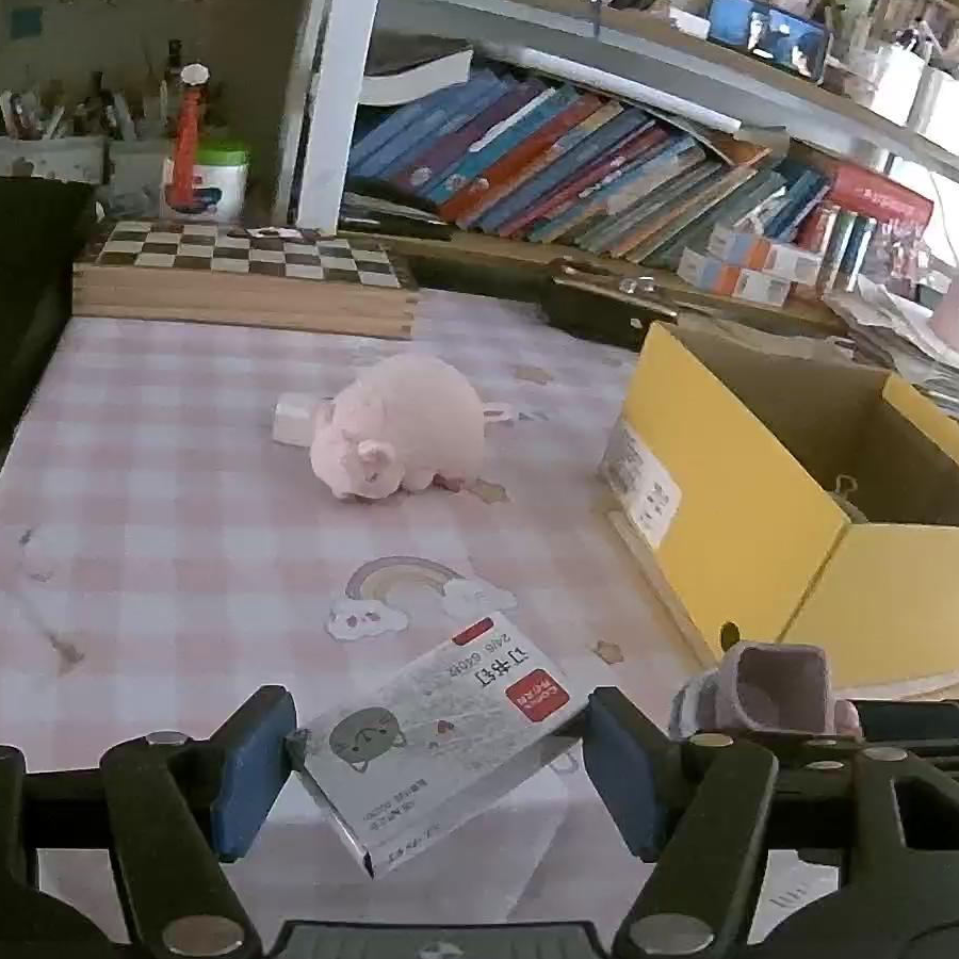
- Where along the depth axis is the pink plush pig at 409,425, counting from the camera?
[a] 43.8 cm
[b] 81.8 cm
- [a] 43.8 cm
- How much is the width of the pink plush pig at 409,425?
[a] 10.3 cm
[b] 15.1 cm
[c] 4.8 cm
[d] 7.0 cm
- [a] 10.3 cm
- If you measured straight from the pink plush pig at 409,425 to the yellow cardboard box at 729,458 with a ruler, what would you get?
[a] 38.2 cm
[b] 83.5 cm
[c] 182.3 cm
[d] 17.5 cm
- [d] 17.5 cm
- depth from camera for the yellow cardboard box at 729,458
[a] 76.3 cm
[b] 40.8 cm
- [b] 40.8 cm
